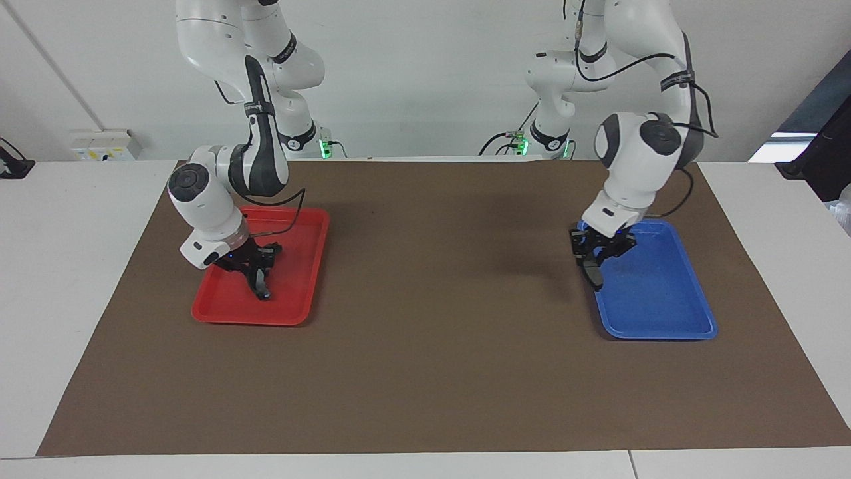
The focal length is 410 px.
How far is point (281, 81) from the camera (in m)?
1.104
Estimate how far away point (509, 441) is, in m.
0.794
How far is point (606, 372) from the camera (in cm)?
87.8
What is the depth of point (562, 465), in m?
0.774
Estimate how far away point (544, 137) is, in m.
1.300
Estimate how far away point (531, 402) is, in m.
0.841
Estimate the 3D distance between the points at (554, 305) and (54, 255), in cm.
124.0
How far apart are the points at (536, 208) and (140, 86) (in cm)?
167.5
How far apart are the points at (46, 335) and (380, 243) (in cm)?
76.4
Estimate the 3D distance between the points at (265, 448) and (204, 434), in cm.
12.5
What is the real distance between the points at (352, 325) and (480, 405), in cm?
32.9
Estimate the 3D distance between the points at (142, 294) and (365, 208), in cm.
57.3
